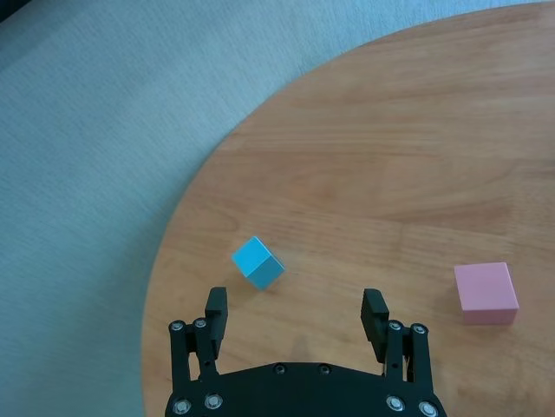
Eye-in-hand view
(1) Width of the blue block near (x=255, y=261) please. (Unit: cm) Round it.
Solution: 4cm.
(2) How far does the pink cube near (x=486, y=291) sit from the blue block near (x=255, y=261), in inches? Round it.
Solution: 7in.
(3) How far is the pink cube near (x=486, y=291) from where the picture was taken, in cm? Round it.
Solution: 21cm.
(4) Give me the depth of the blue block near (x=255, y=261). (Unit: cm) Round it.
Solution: 30cm.
